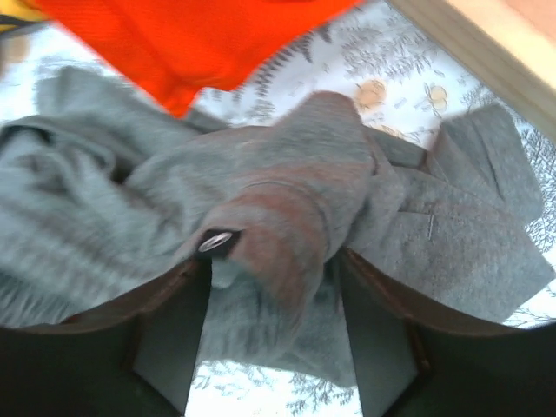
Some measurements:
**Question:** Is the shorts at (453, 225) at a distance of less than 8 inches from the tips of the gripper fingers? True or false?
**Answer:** true

